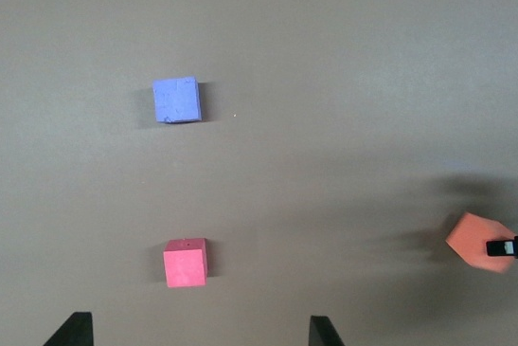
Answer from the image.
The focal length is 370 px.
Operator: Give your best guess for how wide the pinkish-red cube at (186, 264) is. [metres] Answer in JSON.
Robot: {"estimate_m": 0.066}
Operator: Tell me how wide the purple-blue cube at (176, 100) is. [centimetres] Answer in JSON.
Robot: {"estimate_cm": 6.6}
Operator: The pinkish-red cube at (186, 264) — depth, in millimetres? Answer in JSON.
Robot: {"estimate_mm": 563}
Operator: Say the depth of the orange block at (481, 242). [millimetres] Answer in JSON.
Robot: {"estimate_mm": 548}
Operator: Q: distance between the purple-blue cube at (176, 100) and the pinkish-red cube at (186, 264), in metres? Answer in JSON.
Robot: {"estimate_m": 0.244}
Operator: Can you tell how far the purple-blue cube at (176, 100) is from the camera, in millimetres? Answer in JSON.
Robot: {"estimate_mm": 520}
